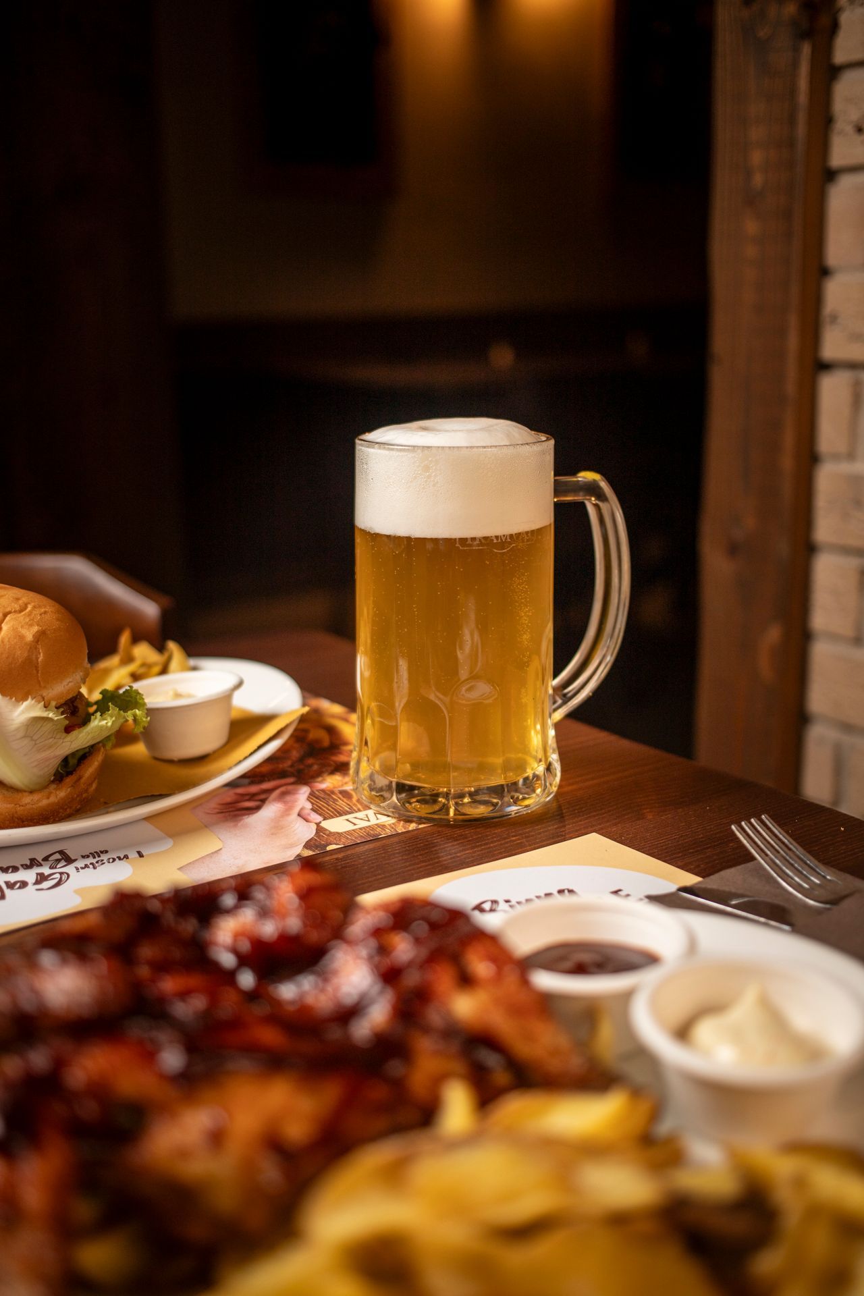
Range to the small white sauce cup seen at 595,929? Round it. Don't use digits. Sixty-three centimetres.
Give the depth of the glass beer mug relative to the camera. Round it. Don't use digits. Seventy-nine centimetres.
I want to know how far point 384,998 is from the camera. Round it. Don't use digits. Fifty-five centimetres.
Is point 720,1103 more distant from the camera than 130 centimetres? No.
How far away does point 263,929 sit from the point where this was shot? Round it. Don't use digits. Fifty-nine centimetres.
